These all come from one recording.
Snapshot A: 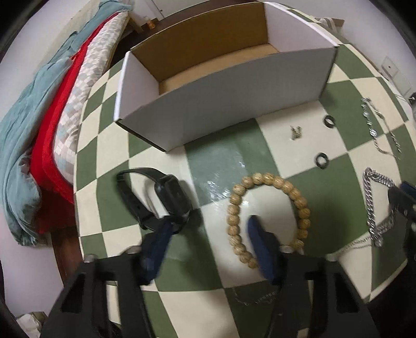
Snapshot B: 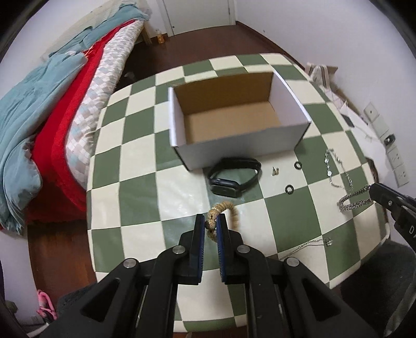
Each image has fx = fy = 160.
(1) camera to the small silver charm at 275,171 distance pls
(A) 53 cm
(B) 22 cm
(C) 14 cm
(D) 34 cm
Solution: (B)
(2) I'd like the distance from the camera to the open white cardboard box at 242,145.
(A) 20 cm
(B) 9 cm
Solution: (A)
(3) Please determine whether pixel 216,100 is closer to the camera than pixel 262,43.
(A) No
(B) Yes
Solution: (B)
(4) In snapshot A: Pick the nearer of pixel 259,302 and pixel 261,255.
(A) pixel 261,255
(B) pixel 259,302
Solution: (A)
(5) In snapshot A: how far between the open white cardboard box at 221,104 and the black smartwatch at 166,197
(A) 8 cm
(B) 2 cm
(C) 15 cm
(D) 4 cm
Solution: (A)
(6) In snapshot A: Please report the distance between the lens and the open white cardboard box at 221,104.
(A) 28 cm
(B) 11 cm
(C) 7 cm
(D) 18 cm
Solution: (B)
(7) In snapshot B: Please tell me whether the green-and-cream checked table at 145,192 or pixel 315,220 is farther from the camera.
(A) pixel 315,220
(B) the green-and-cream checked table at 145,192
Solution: (B)
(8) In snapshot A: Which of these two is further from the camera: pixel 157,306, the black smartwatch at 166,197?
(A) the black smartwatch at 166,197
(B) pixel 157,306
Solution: (B)
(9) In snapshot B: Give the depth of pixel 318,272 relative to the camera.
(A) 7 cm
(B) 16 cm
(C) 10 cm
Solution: (B)
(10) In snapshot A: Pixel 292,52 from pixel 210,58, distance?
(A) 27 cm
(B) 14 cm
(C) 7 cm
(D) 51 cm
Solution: (B)
